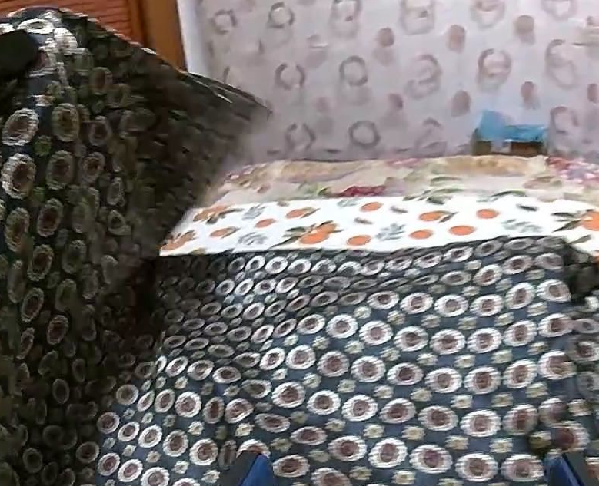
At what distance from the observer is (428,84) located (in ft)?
6.571

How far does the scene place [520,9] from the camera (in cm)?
175.4

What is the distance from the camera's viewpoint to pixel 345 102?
7.013ft

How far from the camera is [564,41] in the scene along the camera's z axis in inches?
68.34

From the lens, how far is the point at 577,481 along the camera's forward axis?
0.080m

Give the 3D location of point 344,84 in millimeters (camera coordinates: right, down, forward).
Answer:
(176, -721, 2114)

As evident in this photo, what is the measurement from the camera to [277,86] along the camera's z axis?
2.208 metres

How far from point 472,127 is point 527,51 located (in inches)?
16.86

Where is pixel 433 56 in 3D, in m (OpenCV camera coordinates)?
(0.533, -0.835, 1.953)

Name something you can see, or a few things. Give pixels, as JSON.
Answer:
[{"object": "patterned cloth", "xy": [384, 398]}]

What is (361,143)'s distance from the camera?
2.181 metres

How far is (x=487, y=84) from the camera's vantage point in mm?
1918

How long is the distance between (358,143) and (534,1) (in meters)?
1.019
